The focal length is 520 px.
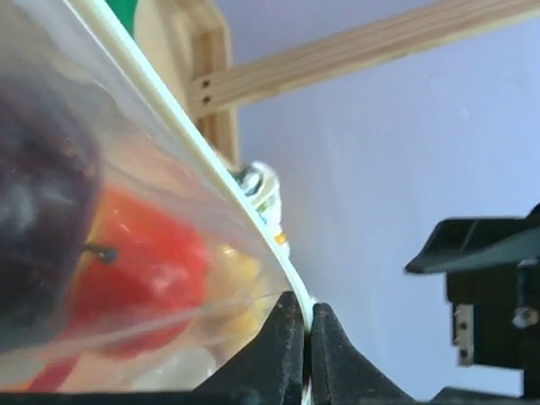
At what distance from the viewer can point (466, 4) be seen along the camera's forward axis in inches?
21.97

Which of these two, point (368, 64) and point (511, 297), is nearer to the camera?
point (511, 297)

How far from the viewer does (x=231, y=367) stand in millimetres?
92

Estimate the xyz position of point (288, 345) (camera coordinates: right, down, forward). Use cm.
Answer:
(0.4, 2.9, 10.4)

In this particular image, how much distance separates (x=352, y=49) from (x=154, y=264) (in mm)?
494

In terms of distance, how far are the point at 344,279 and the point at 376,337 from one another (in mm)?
105

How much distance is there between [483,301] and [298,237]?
0.471m

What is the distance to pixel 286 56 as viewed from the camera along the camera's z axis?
0.627 metres

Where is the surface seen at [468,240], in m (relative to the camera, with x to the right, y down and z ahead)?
(0.122, 0.023, 0.311)

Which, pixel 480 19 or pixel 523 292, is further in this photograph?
pixel 480 19

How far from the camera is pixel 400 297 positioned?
765 mm

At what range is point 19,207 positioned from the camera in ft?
0.541

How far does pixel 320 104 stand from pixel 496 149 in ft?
0.832

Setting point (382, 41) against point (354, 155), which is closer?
point (382, 41)

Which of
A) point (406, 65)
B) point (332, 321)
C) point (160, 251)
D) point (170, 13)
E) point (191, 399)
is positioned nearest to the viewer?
point (191, 399)

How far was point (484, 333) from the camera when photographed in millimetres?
341

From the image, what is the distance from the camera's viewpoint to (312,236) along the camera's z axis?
0.791 meters

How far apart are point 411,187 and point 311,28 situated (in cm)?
26.4

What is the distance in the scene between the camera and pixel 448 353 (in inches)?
29.67

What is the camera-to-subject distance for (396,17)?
1.923 ft

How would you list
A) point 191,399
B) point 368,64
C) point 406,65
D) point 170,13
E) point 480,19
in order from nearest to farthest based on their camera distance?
point 191,399 → point 480,19 → point 368,64 → point 170,13 → point 406,65

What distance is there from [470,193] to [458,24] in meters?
0.253

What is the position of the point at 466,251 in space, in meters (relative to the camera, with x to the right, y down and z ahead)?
(0.116, 0.029, 0.300)
